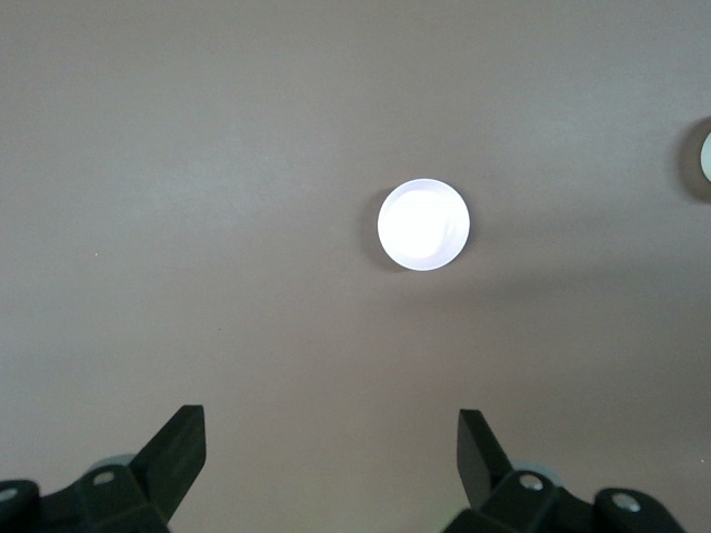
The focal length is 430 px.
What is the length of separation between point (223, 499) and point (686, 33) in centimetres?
94.0

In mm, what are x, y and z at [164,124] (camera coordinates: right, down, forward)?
(-269, -203, 592)

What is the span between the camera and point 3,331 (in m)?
0.644

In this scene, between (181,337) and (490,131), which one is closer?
(490,131)

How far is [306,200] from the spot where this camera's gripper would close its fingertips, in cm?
47.5

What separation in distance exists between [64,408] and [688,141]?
98.8cm

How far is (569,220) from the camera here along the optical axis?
1.974 feet

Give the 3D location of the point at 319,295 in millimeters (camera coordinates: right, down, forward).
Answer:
(-57, 36, 627)

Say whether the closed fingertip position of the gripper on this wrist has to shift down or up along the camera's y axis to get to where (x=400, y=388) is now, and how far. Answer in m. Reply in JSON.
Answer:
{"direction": "down", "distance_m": 0.113}

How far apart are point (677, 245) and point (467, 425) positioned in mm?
630

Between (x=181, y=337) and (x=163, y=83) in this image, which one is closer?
(x=163, y=83)

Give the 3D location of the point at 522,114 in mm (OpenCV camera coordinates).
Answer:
(222, -212, 581)

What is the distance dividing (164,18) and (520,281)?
0.606m

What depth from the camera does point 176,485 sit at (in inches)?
5.06

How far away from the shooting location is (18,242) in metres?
0.623

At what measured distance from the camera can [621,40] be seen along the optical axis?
1.847 feet

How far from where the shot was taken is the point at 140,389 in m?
0.655

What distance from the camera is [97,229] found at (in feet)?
2.027

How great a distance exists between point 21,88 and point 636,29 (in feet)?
2.724

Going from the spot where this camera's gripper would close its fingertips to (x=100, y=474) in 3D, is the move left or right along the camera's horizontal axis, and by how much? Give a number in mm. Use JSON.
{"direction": "left", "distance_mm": 53}

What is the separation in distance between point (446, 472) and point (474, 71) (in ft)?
1.927

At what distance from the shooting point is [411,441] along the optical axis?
2.158 feet

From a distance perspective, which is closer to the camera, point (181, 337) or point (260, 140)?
point (260, 140)

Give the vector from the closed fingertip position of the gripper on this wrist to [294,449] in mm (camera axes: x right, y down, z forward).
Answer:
(-89, 214, 501)

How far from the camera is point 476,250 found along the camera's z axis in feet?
2.007
